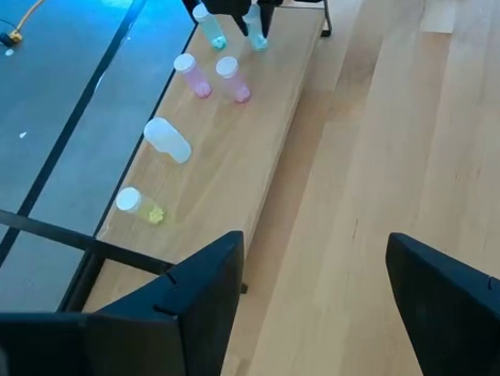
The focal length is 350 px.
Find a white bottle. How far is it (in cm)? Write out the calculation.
Pixel: (165, 139)
Edges: (158, 150), (177, 132)
Size in the image = √((177 − 158)² + (150 − 132)²) = 26 px
True size ≈ 3.1 cm
Depth = focal length × true size / size in the image = 350 × 3.1 / 26 = 41.7 cm
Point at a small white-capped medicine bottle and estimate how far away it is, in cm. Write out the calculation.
Pixel: (237, 91)
Edges: (223, 57), (242, 102)
Size in the image = √((242 − 223)² + (102 − 57)²) = 49 px
True size ≈ 6.4 cm
Depth = focal length × true size / size in the image = 350 × 6.4 / 49 = 45.7 cm
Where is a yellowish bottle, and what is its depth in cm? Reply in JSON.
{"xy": [136, 203], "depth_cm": 37.0}
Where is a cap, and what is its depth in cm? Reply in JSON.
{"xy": [226, 66], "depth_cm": 40.2}
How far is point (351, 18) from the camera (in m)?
0.534
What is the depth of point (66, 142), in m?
1.742
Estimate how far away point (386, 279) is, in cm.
38.5
